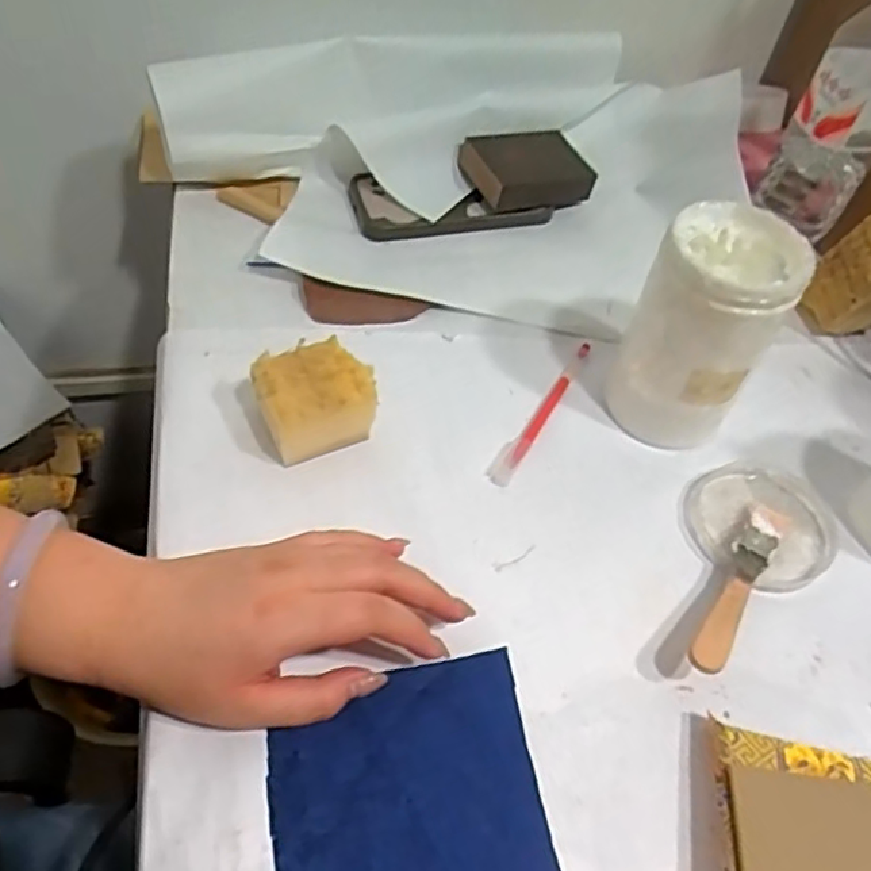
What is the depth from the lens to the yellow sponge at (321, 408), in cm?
47.3
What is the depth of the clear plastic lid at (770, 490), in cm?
47.5
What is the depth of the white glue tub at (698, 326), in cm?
47.9
